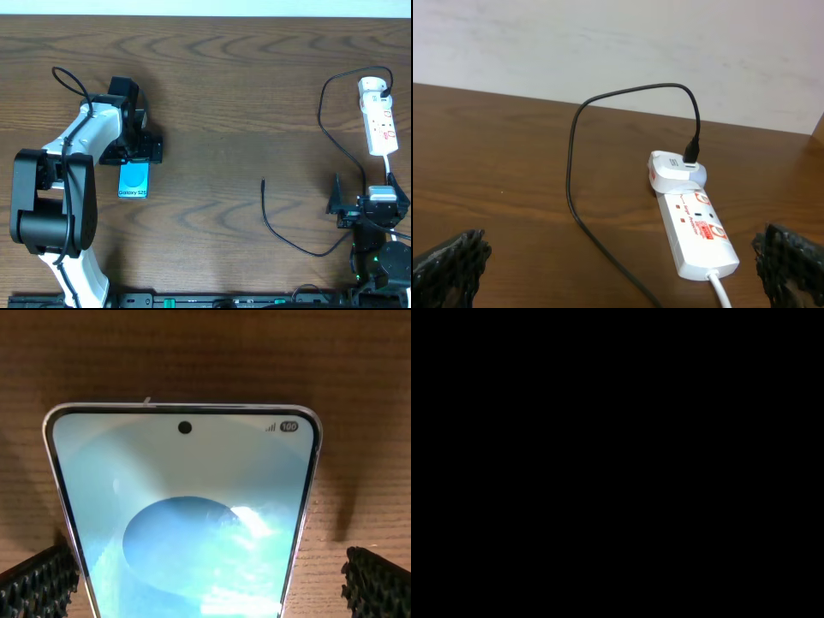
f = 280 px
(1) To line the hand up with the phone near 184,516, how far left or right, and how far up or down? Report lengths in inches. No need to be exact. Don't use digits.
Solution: left by zero inches / up by one inch
